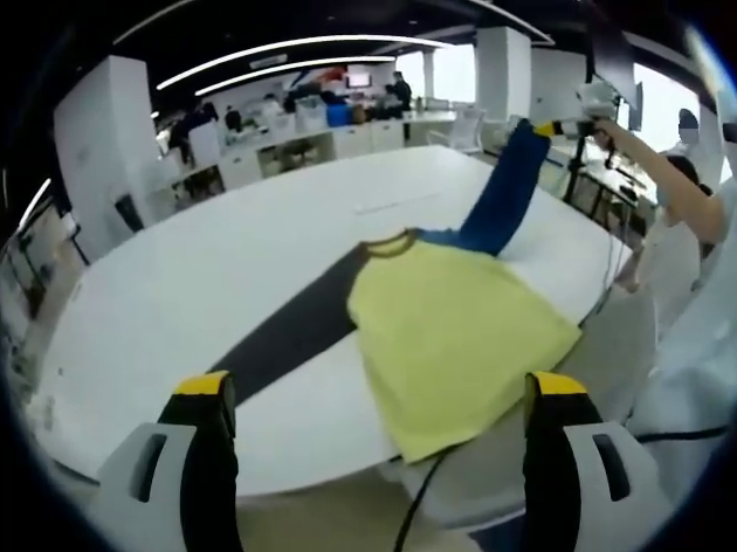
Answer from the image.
The yellow garment at (455, 330) vs the blue sleeve at (503, 195), which is nearer the lens?
The yellow garment.
Which one's further back, the spot at (279, 118) or the spot at (415, 309)?
The spot at (279, 118).
Between the spot at (270, 450) and the white counter at (227, 266), which is nearer the lens?
The spot at (270, 450).
50 inches — is the spot at (296, 223) closer than that to the camera? True or false?
True.
the spot at (426, 469) vs the spot at (586, 227), which is further away
The spot at (586, 227).
Is the spot at (487, 128) at less than 60 inches from the camera? True or false?
False.
distance from the white counter at (227, 266) to the spot at (279, 118) in inches? No need to be exact. Spell it out.
Eighty-two inches.
